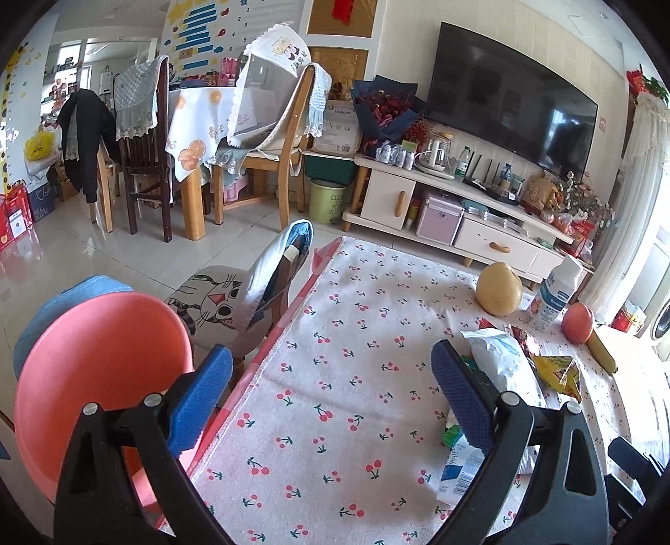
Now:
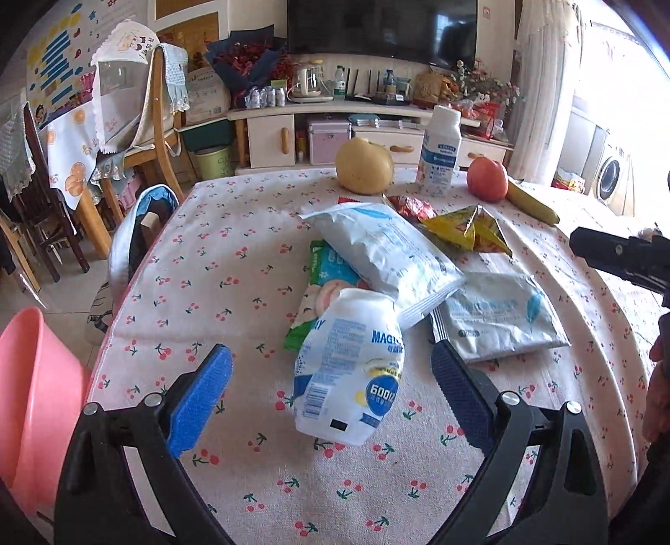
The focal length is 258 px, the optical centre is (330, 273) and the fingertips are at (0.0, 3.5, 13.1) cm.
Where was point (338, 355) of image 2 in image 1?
[480, 456]
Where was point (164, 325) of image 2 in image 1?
[326, 388]
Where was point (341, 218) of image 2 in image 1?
[492, 348]
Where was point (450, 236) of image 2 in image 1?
[548, 377]
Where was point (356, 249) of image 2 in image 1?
[499, 379]
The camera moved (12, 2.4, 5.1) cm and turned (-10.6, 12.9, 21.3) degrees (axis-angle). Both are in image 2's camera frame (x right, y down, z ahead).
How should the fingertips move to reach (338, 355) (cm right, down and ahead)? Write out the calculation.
Same point in image 1: (480, 456)
Lens distortion: too large to triangulate
Depth ~ 13.8 cm
Right of the camera = (x - centre x) * depth / focal length = (338 - 330) * 13.8 / 258 = 0.4 cm
Down from the camera = (y - centre y) * depth / focal length = (355 - 273) * 13.8 / 258 = 4.4 cm
From the fingertips = (right, down, depth) - fingertips = (0.4, 4.4, 13.8) - (0.0, 3.5, 13.1) = (0.4, 0.9, 0.7) cm
Is that point where the fingertips would close? maybe
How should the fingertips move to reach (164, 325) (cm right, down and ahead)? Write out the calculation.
Same point in image 1: (326, 388)
Lens distortion: too large to triangulate
Depth ~ 18.4 cm
Right of the camera ~ -14.3 cm
Down from the camera ~ 4.4 cm
From the fingertips = (right, down, depth) - fingertips = (-14.3, 4.4, 18.4) - (0.0, 3.5, 13.1) = (-14.3, 0.9, 5.3) cm
Is that point where the fingertips would close? no
